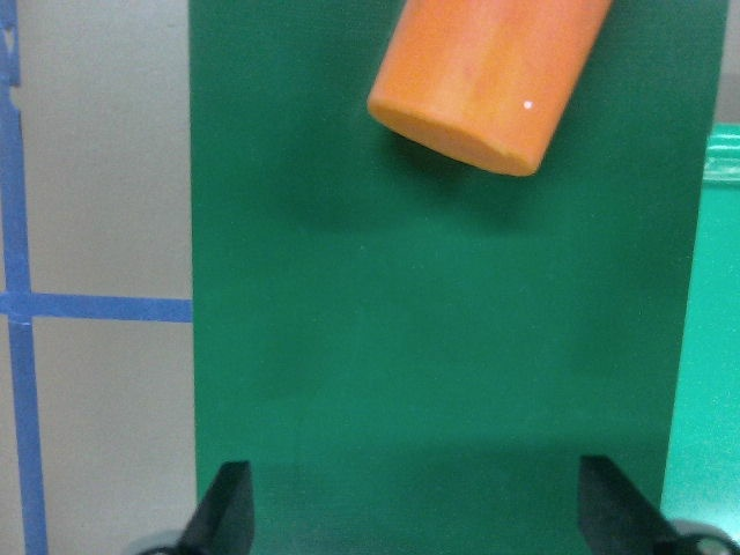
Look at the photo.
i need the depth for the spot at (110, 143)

8.6 inches

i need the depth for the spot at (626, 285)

6.4 inches

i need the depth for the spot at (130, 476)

9.5 inches

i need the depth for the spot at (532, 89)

4.8 inches

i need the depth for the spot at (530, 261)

6.4 inches

